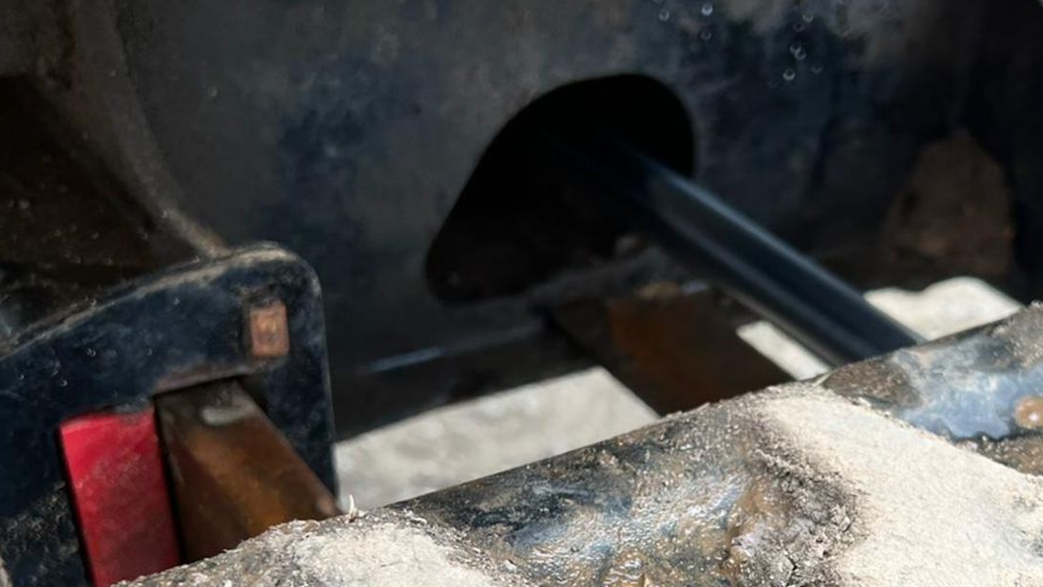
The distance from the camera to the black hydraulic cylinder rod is 101.0 cm.
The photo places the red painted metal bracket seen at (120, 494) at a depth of 78.3 cm.
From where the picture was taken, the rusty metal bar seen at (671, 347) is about 110.6 cm away.
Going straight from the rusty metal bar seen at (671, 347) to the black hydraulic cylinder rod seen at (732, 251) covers 10.5 cm.
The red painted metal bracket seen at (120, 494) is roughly 3.2 cm across.
